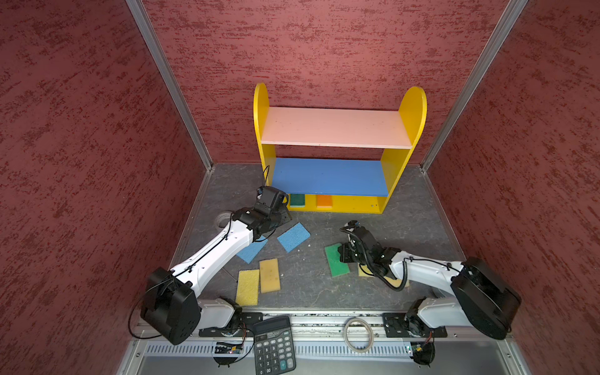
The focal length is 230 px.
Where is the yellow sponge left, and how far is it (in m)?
(247, 294), 0.803 m
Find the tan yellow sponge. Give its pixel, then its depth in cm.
(269, 269), 85.8 cm
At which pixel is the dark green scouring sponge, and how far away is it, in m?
(297, 200), 1.056 m
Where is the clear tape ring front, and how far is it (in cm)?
(351, 347), 69.9 cm
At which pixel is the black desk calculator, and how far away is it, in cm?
(273, 337), 70.5 cm
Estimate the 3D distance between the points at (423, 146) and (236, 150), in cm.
98.7
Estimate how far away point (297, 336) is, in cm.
74.7
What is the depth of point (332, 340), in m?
0.731
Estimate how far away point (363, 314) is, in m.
0.784
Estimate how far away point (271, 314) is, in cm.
78.4
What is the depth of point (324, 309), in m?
0.799
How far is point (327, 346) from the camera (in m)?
0.718
